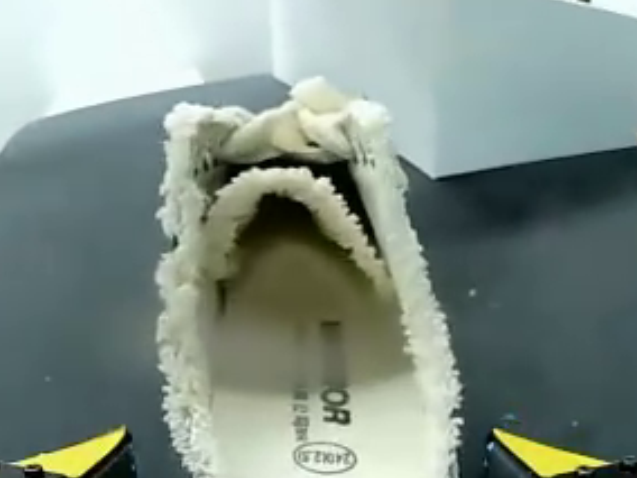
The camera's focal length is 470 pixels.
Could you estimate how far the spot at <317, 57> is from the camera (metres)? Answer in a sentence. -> From where the picture was taken, the spot at <317, 57> is about 0.475 metres away.
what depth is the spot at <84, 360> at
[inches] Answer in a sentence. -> In this image, the depth of the spot at <84, 360> is roughly 7.5 inches.
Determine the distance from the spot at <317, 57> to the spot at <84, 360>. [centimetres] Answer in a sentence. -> In the real scene, the spot at <317, 57> and the spot at <84, 360> are separated by 39.0 centimetres, point to point.
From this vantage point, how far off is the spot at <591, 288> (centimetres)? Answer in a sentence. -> The camera sees the spot at <591, 288> at a depth of 22.6 centimetres.
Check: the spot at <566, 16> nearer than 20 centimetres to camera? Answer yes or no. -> No.
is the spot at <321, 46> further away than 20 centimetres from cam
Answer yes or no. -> Yes.
